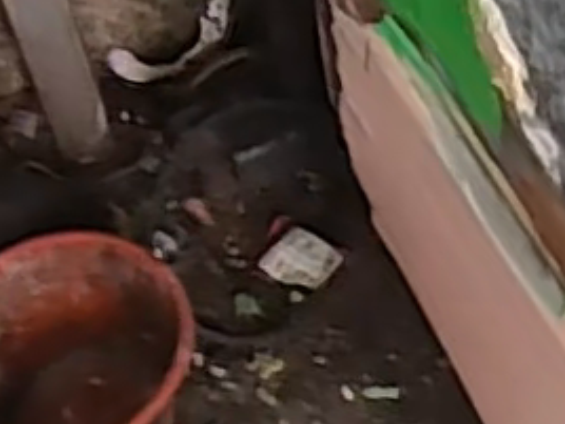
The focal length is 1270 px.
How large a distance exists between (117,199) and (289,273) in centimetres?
26.2

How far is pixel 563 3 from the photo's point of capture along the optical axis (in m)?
0.520

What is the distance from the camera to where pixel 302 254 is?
157.1 centimetres

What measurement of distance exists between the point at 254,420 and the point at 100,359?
0.193m

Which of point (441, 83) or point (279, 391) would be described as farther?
point (279, 391)

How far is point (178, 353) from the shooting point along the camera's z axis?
130.1cm

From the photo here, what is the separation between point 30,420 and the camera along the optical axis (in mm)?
1504

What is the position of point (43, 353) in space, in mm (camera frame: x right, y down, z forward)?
(-274, 161, 1473)

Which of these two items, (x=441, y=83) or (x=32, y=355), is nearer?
(x=441, y=83)

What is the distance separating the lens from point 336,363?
4.991 ft

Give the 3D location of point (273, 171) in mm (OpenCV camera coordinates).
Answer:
(-12, -50, 1582)

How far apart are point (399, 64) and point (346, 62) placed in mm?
84

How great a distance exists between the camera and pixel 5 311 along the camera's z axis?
4.704 feet

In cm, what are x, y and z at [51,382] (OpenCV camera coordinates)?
(-26.8, 19.8, 149.6)

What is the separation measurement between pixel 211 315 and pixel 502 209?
0.881 m

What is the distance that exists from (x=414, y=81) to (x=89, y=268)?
754mm

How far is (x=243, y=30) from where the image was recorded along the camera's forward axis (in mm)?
1689

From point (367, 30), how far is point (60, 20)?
0.720 meters

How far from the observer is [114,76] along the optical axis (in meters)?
1.700

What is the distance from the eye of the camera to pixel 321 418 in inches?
57.95
